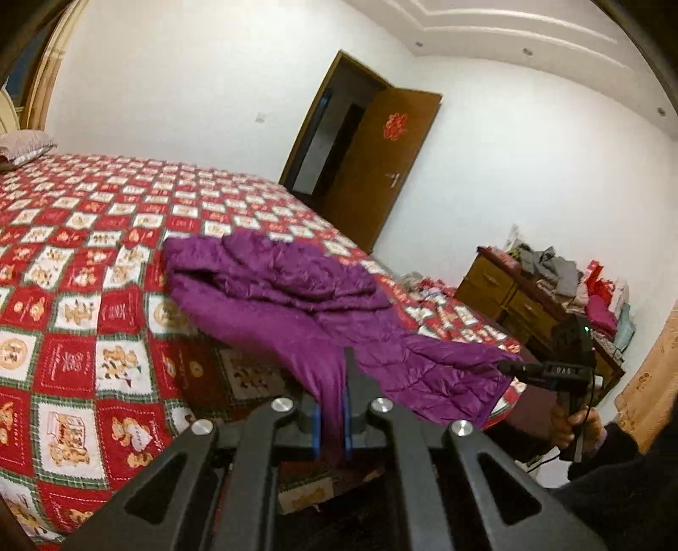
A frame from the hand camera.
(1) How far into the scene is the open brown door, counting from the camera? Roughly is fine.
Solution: 2.4 m
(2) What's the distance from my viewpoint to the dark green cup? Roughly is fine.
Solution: This image doesn't seem to have a dark green cup in it.
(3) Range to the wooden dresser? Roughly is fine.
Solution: 1.2 m
